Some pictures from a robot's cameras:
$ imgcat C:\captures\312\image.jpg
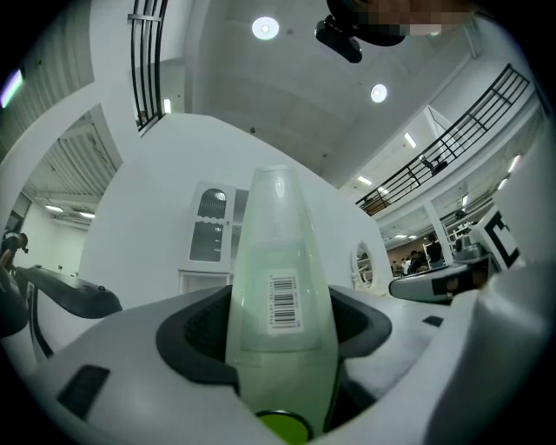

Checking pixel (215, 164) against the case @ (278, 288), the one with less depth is the case @ (278, 288).
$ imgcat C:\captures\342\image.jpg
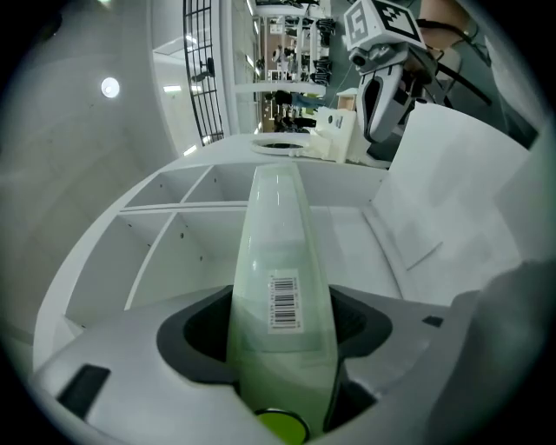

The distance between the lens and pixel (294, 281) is 0.1 metres.
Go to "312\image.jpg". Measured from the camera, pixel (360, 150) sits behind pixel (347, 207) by 1.9 metres.
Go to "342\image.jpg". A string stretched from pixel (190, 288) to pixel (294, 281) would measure 0.4 metres.
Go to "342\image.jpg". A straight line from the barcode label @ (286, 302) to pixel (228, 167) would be 0.5 metres long.
